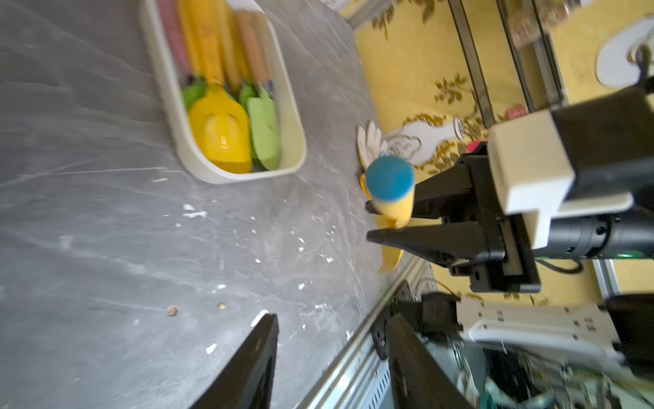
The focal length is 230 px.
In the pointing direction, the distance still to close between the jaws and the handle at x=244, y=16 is 28 centimeters.
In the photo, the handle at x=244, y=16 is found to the left of the gripper.
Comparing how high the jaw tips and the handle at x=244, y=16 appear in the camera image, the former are lower.
